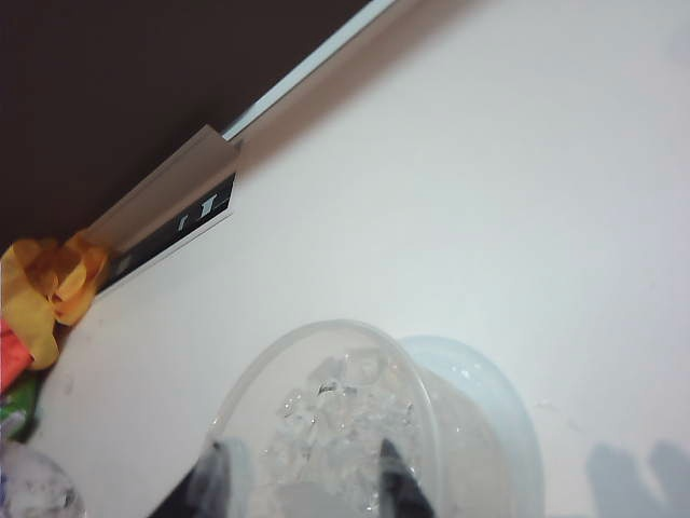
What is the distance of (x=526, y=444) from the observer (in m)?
0.23

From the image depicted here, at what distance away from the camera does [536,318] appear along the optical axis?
0.828 ft

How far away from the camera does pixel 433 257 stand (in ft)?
1.05

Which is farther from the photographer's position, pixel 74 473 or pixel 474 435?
pixel 74 473

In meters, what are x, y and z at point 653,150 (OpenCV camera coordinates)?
(0.152, -0.054, 0.248)

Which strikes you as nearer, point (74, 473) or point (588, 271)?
point (588, 271)

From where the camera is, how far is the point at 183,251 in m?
0.61

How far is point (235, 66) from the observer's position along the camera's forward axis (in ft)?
1.86

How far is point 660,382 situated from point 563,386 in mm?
40

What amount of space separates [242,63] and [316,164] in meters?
0.18

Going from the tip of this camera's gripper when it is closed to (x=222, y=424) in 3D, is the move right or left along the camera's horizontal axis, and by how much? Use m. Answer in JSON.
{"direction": "left", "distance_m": 0.063}

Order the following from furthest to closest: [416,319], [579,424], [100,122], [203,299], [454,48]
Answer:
[100,122], [203,299], [454,48], [416,319], [579,424]

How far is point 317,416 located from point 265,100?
0.46 metres

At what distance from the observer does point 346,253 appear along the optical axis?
0.39 m

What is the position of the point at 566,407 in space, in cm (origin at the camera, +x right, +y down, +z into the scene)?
(9.8, 6.8, 22.4)

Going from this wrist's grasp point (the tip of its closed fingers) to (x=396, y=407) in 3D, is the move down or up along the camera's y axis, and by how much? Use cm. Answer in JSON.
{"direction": "down", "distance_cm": 3.0}

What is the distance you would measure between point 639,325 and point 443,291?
110mm

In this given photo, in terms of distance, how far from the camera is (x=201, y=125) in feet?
2.10

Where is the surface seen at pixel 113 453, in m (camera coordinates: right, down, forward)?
(-0.241, 0.199, 0.501)

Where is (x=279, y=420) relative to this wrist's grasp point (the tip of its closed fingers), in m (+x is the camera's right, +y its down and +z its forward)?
(-0.031, 0.054, 0.178)

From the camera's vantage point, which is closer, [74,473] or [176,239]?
[74,473]

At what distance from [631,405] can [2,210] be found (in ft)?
2.98

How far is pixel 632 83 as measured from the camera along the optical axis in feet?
0.89

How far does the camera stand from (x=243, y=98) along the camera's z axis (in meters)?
0.60

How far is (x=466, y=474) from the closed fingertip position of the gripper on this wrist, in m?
0.14

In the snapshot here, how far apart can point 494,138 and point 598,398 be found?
181 mm

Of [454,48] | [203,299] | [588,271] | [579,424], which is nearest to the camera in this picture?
[579,424]
